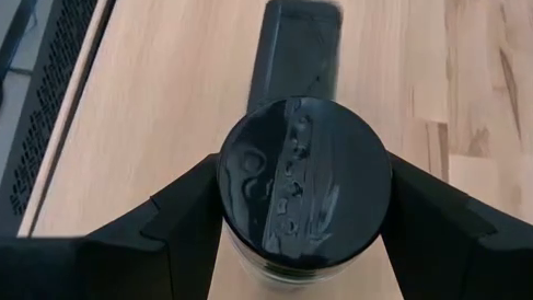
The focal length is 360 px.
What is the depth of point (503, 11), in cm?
39.5
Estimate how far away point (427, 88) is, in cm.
36.9
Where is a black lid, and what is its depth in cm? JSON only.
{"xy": [303, 170], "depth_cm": 8.8}
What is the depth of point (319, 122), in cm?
9.4
